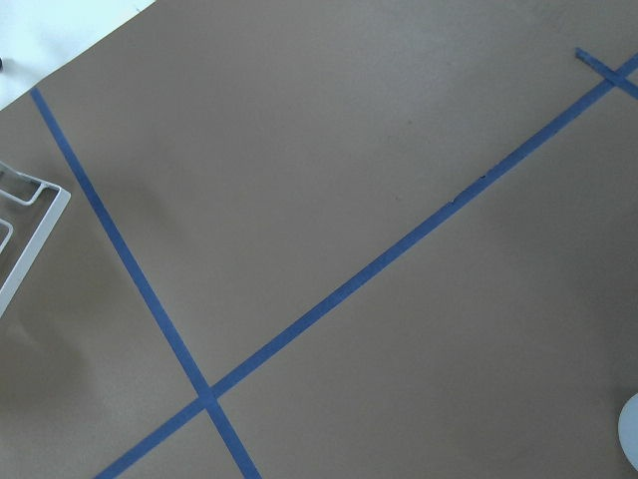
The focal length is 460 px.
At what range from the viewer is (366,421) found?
1.008 feet

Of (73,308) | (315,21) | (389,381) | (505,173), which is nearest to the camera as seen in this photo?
(389,381)

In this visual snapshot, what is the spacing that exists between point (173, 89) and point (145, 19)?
0.326 feet

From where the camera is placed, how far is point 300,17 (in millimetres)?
429

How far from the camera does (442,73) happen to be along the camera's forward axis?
1.252 feet

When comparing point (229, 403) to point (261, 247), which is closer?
point (229, 403)

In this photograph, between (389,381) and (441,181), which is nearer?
(389,381)

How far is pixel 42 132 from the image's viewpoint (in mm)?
439

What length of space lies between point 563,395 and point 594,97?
222 mm

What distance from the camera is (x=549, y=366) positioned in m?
0.298

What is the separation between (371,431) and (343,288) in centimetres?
9.8

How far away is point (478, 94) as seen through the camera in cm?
37.0

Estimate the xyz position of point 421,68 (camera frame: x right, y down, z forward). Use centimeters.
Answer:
(8.5, -14.5, 38.7)

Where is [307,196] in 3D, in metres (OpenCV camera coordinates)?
(-0.010, -0.037, 0.368)

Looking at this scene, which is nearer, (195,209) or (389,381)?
(389,381)

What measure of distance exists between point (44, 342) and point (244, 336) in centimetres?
16.7

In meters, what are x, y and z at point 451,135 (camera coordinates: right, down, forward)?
(0.103, -0.084, 0.362)

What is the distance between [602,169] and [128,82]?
413 mm

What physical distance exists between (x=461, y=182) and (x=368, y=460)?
20.7 cm

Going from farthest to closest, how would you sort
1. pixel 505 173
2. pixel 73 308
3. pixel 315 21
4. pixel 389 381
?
1. pixel 315 21
2. pixel 73 308
3. pixel 505 173
4. pixel 389 381

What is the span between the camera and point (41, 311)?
0.378m

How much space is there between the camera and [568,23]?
376mm

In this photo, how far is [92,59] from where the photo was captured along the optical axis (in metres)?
0.460
